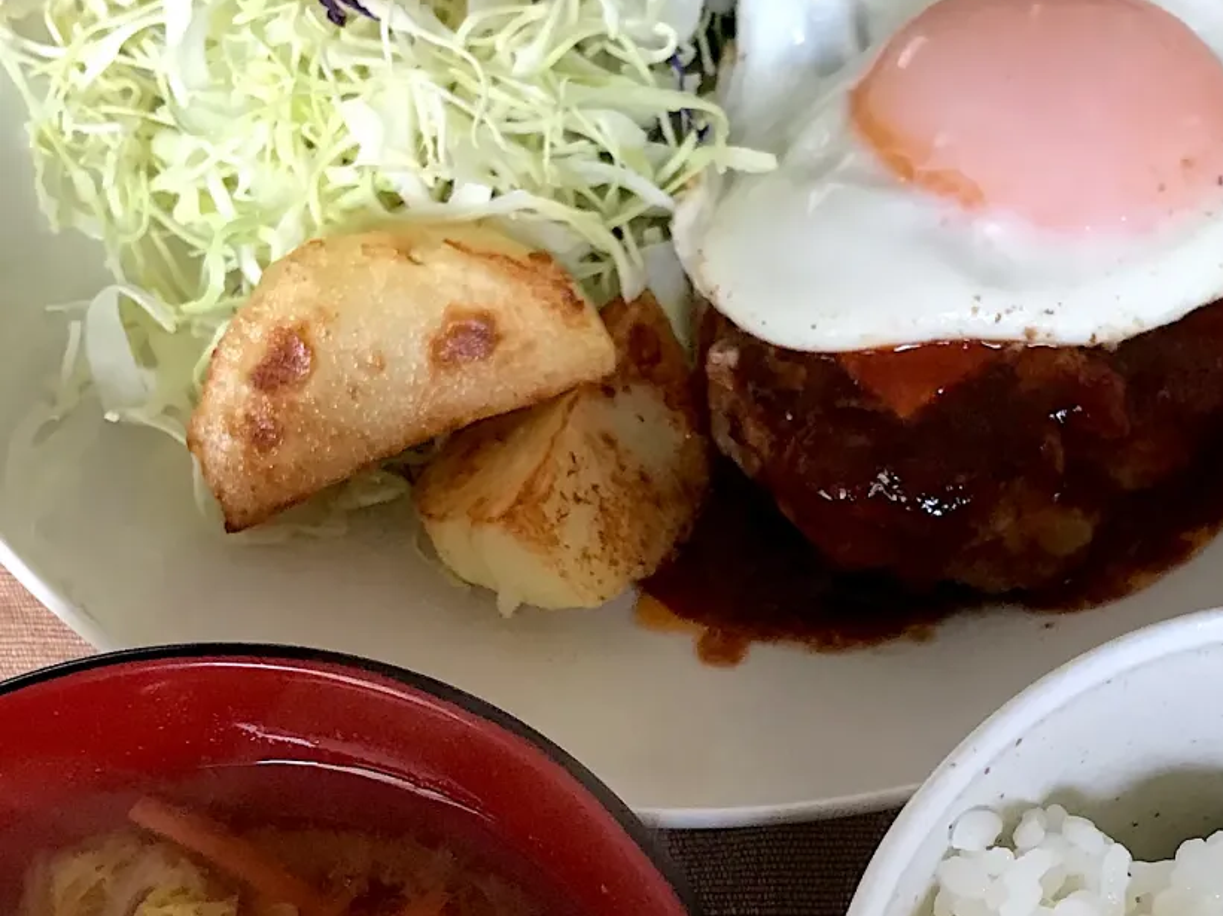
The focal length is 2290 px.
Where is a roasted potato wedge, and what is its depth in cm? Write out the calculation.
Position in the image: (383, 356)
Edges: (189, 437), (571, 282)
Apparent size = √((571 - 189)² + (437 - 282)²) = 412 px
Real size ≈ 5.7 cm
Depth = focal length · real size / apparent size = 2290 · 5.7 / 412 = 31.7 cm
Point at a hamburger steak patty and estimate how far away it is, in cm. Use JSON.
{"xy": [988, 437], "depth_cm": 32.6}
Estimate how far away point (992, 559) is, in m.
0.326
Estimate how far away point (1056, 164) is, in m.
0.328
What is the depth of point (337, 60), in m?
0.334
